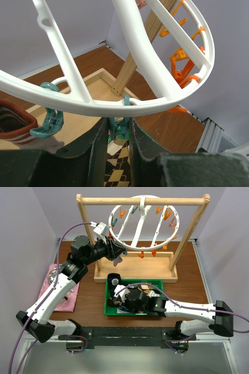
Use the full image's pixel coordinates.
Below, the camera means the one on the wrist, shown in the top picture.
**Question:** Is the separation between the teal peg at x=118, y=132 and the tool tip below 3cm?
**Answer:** Yes.

